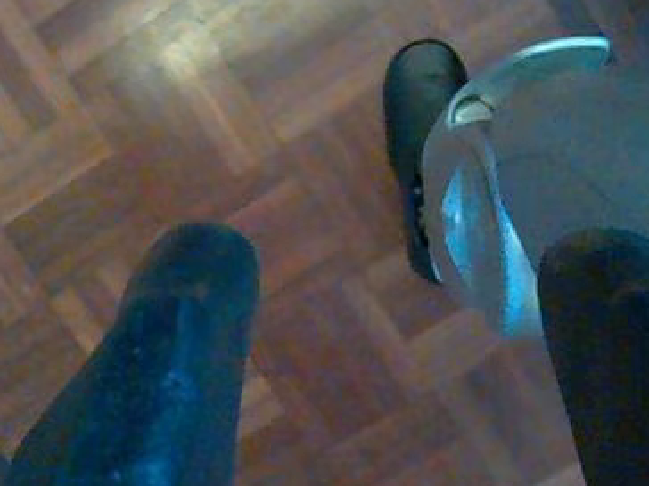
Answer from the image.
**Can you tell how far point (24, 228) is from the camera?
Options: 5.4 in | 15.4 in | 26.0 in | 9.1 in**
26.0 in

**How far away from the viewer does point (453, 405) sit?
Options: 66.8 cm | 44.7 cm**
66.8 cm

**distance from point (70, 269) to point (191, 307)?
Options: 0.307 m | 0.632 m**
0.632 m

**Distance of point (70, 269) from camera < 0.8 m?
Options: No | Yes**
Yes

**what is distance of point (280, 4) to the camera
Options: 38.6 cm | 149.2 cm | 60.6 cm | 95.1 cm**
60.6 cm

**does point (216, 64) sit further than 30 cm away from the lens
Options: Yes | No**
Yes

